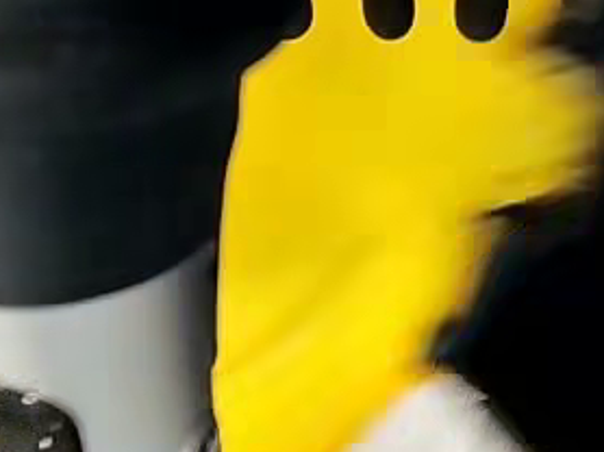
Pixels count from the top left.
Question: Say the depth of the surface at x=161, y=285. I need it in centimeters.
Answer: 6.7 centimetres

Question: What's the camera's distance to the surface at x=170, y=327? I need it in centimeters.
Answer: 7.0 centimetres

Question: Range to the surface at x=140, y=261? I need it in centimeters.
Answer: 6.4 centimetres

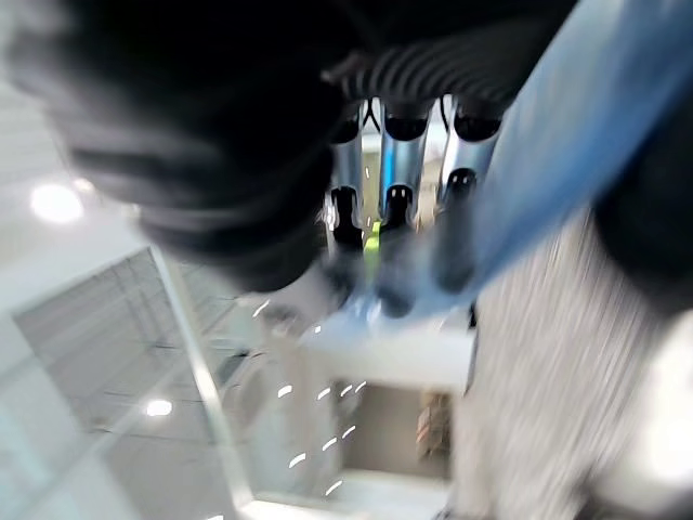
Question: Say the depth of the surface at x=639, y=364. I need it in centimeters.
Answer: 11.7 centimetres

Question: What's the camera's distance to the surface at x=639, y=212? I need it in centimeters.
Answer: 10.1 centimetres

Question: Range to the surface at x=587, y=438? I need it in centimeters.
Answer: 11.1 centimetres

